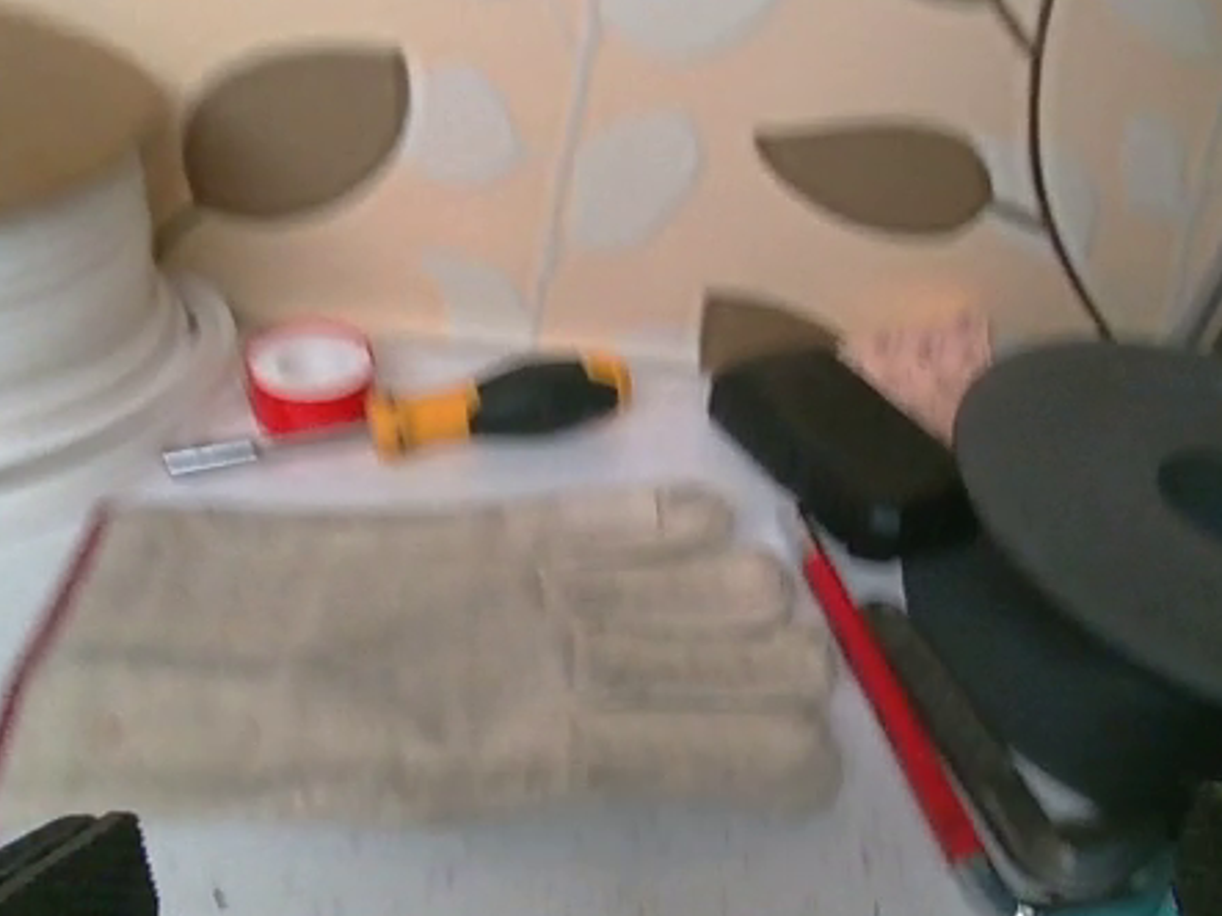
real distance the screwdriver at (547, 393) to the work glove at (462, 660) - 5.4 inches
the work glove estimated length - 9.7 inches
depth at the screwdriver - 17.0 inches
